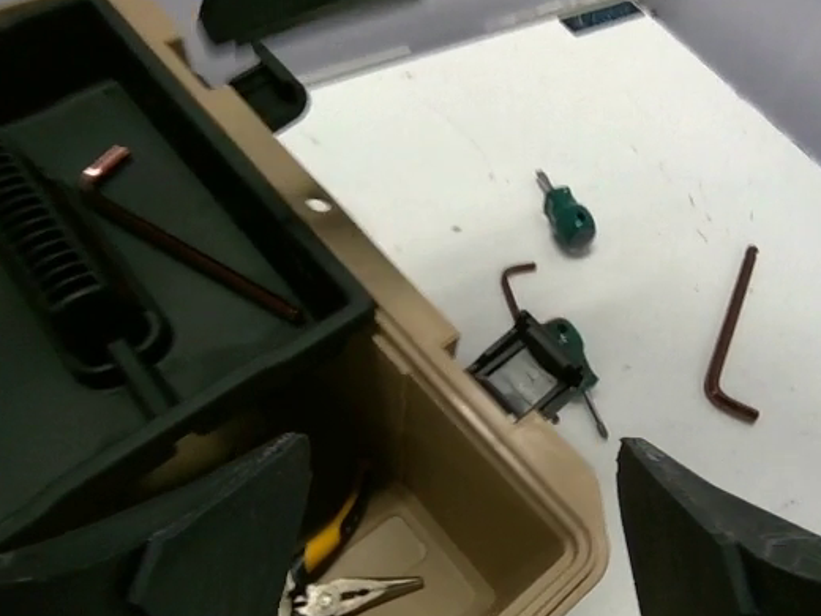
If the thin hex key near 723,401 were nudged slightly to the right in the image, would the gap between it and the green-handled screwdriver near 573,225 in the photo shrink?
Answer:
No
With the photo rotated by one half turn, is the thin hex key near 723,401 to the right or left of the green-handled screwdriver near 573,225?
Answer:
Left
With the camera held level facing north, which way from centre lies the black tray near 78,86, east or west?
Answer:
West
